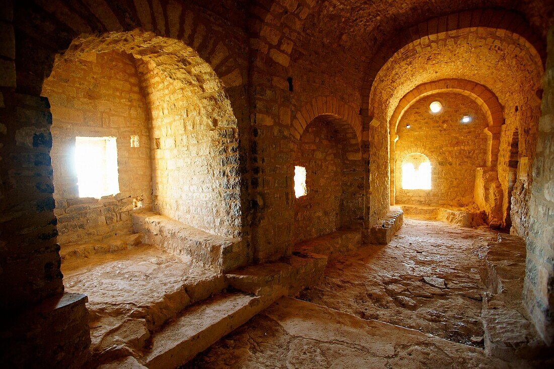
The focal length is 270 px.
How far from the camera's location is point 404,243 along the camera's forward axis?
681cm

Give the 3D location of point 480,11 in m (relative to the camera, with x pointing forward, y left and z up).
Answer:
(4.98, -3.71, 3.14)

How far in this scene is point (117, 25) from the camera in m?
2.28

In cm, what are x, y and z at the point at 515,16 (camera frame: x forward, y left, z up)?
(480, -420, 295)

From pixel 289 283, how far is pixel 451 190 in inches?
369

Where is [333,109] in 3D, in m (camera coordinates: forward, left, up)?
(5.26, -1.08, 1.43)

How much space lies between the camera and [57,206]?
4062 mm

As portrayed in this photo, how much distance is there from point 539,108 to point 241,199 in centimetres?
705

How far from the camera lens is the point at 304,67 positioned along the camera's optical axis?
15.2 feet

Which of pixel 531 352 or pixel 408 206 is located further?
pixel 408 206

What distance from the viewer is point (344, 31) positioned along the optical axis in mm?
4949

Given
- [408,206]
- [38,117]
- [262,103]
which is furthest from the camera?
[408,206]

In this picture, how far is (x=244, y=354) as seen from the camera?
2543 millimetres

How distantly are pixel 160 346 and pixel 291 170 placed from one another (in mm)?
2698

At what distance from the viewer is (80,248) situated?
4.07 m

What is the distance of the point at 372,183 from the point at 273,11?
14.8 ft

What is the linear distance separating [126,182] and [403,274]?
17.3ft

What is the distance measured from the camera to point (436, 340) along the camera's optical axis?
2.59 meters

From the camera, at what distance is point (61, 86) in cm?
402

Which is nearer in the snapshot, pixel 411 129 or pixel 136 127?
pixel 136 127

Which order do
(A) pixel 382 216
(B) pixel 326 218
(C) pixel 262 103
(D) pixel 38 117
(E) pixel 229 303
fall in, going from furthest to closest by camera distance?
(A) pixel 382 216
(B) pixel 326 218
(C) pixel 262 103
(E) pixel 229 303
(D) pixel 38 117

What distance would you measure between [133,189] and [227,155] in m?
2.49

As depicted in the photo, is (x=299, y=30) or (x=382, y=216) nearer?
(x=299, y=30)
